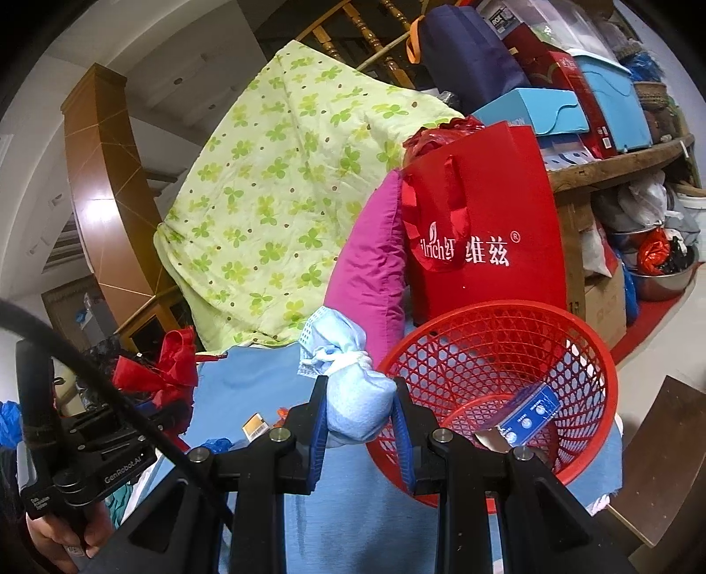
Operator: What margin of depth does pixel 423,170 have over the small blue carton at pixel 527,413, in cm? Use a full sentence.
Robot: The difference in camera distance, pixel 423,170 minus the small blue carton at pixel 527,413, is 14.1 centimeters.
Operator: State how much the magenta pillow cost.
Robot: Can't tell from the photo.
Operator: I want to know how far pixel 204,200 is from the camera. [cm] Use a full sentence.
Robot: In this image, the depth of pixel 204,200 is roughly 109.9 centimeters.
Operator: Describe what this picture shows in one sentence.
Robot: A black two-fingered gripper holds a bundled light blue cloth over a blue-covered surface, with a red plastic basket, a red shopping bag and a cluttered shelf nearby.
